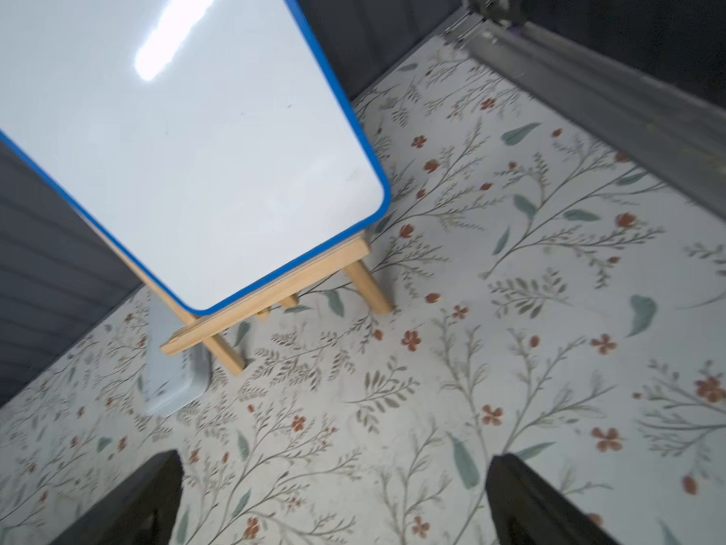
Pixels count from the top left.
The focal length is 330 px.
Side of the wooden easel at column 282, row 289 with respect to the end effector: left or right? left
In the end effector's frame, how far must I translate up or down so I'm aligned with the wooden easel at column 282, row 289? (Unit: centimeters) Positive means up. -3.4
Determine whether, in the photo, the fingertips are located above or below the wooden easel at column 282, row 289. below
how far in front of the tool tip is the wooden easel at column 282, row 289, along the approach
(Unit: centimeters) 17.4
